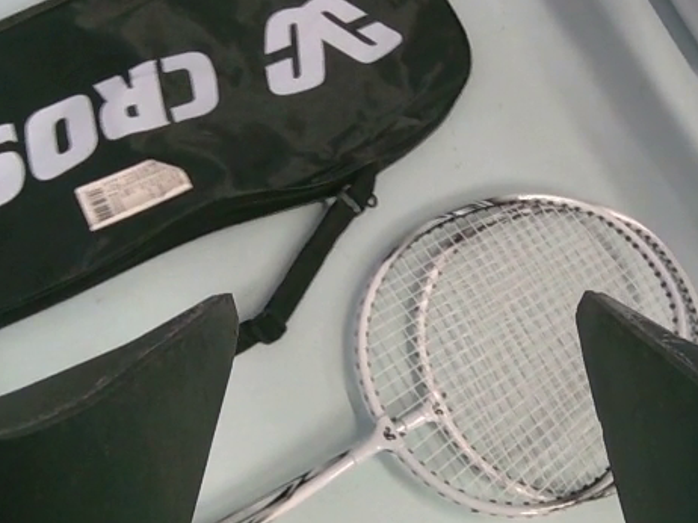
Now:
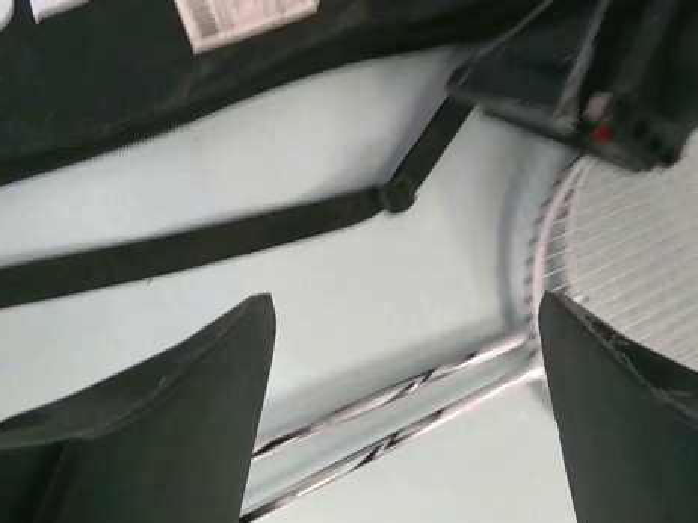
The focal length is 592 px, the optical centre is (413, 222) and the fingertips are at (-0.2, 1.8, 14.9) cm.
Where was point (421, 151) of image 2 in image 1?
[288, 288]
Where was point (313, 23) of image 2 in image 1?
[188, 200]
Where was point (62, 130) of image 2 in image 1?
out of view
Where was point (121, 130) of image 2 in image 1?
[32, 300]
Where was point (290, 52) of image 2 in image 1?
[171, 223]
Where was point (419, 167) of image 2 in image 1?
[287, 301]
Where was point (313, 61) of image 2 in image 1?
[191, 228]
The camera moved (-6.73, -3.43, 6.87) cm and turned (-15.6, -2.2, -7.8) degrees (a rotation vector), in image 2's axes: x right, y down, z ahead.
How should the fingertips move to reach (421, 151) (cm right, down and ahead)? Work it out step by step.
Match in image 1: (288, 288)
Lens distortion: small
With the camera's turn undone = (288, 288) rotated by (15.6, 2.2, 7.8) degrees = (314, 110)
Parallax in x = 314 - 421 = -107 px
Pixels from centre = 314 - 413 = -99 px
Depth = (focal length * move right - pixels from centre * move ahead) / parallax = (592 * (-6.73) - (-99) * 6.87) / (-107) = (-3984.16 - (-680.13)) / (-107) = -3304.03 / (-107) = 30.9 cm
Right of the camera = (x - centre x) * depth / focal length = (421 - 413) * 30.9 / 592 = 0.4 cm
Down from the camera = (y - centre y) * depth / focal length = (151 - 222) * 30.9 / 592 = -3.7 cm
From the fingertips = (right, down, depth) - fingertips = (0.4, -3.7, 30.9) - (-0.2, 1.8, 14.9) = (0.6, -5.5, 16.0) cm
Would closing now pinch that exact spot? no
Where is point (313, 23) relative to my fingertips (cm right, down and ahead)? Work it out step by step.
Match in image 1: (188, 200)
Lens distortion: small
With the camera's turn undone = (188, 200) rotated by (15.6, 2.2, 7.8) degrees = (219, 4)
Parallax in x = 219 - 313 = -94 px
Pixels from centre = 219 - 413 = -194 px
Depth = (focal length * move right - pixels from centre * move ahead) / parallax = (592 * (-6.73) - (-194) * 6.87) / (-94) = (-3984.16 - (-1332.78)) / (-94) = -2651.38 / (-94) = 28.2 cm
Right of the camera = (x - centre x) * depth / focal length = (313 - 413) * 28.2 / 592 = -4.8 cm
Down from the camera = (y - centre y) * depth / focal length = (23 - 222) * 28.2 / 592 = -9.5 cm
From the fingertips = (right, down, depth) - fingertips = (-4.8, -9.5, 28.2) - (-0.2, 1.8, 14.9) = (-4.6, -11.3, 13.3) cm
Would closing now pinch that exact spot? no
